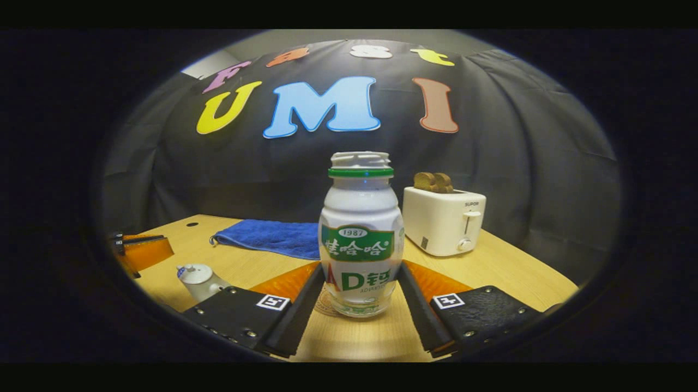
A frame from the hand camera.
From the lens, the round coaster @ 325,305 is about 17.1 cm away.
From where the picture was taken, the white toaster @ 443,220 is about 26.3 cm away.
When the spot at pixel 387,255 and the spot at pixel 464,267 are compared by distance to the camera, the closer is the spot at pixel 387,255.
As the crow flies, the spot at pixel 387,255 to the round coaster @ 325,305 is 13.4 cm.
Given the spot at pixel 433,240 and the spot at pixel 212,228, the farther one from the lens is the spot at pixel 212,228.
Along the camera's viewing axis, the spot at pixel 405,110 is 39.1 cm out.
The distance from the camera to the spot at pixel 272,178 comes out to 47.5 cm.
